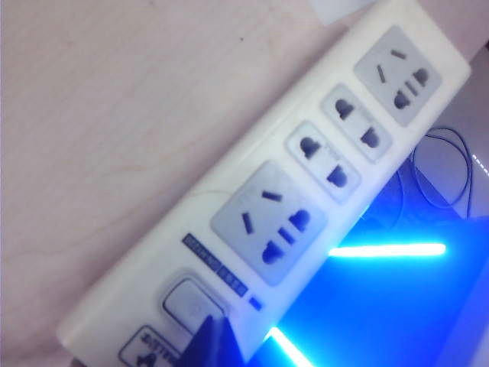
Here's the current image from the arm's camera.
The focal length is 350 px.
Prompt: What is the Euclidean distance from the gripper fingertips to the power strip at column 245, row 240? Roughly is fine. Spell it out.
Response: Three centimetres.

